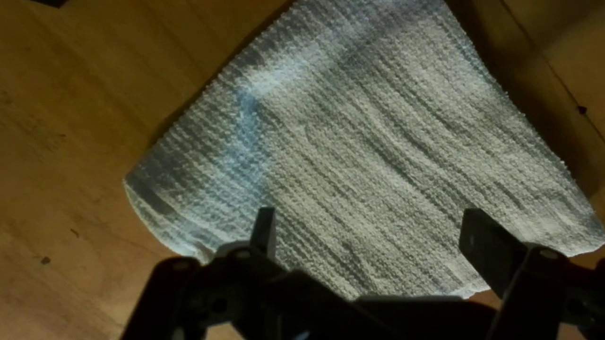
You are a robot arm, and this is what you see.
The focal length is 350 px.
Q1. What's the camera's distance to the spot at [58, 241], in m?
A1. Approximately 0.221 m.

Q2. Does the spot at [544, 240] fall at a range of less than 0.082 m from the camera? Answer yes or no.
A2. No.

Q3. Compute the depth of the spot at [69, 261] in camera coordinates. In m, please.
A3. Approximately 0.224 m.

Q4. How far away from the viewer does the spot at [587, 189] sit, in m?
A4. Approximately 0.216 m.

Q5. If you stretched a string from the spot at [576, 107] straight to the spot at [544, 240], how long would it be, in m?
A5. Approximately 0.080 m.

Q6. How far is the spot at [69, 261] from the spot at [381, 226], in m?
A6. Approximately 0.201 m.

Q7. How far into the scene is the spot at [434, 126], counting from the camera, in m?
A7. Approximately 0.194 m.

